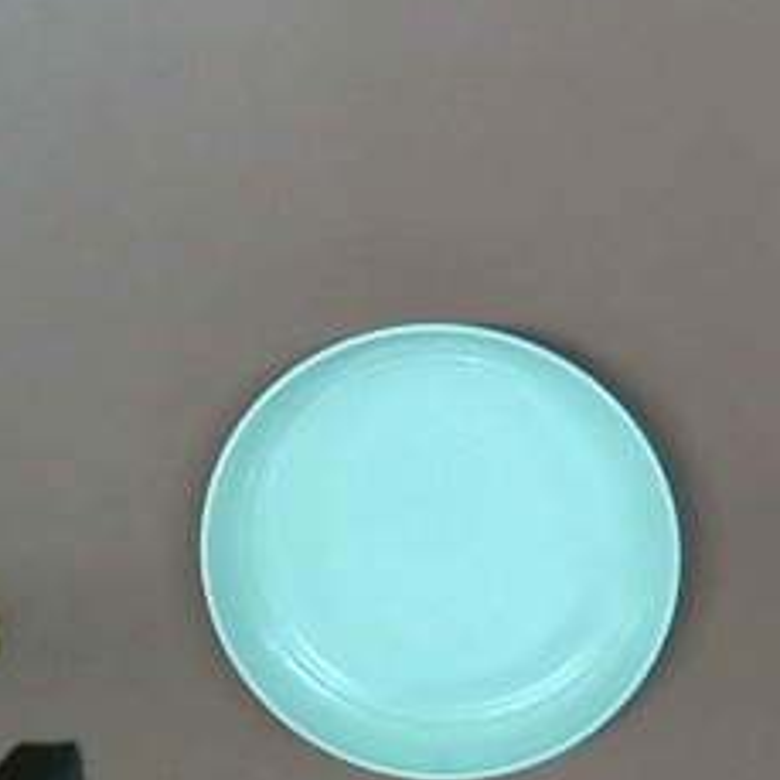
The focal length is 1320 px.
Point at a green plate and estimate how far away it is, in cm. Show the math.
Location: (437, 553)
Edge pixels: (199, 553), (682, 553)
Apparent size = 682 - 199 = 483 px
Actual size ≈ 20.1 cm
Depth = focal length * actual size / apparent size = 1320 * 20.1 / 483 = 54.9 cm
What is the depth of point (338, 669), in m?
0.574
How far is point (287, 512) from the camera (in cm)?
56.2
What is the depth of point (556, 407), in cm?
54.8
